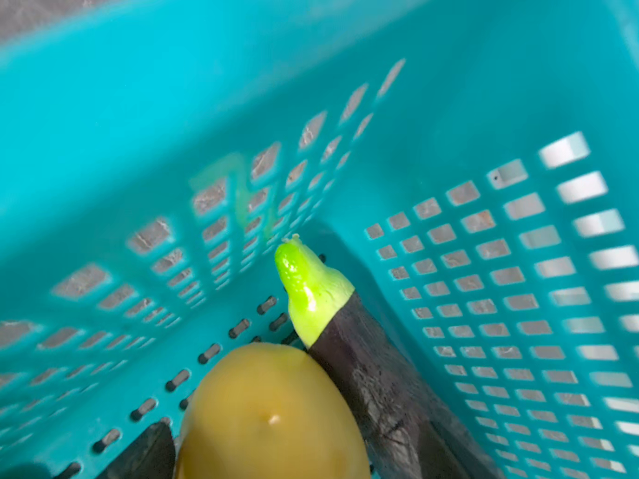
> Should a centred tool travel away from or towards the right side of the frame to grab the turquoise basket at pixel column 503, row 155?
towards
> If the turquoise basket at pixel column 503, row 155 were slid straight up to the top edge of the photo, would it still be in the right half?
yes
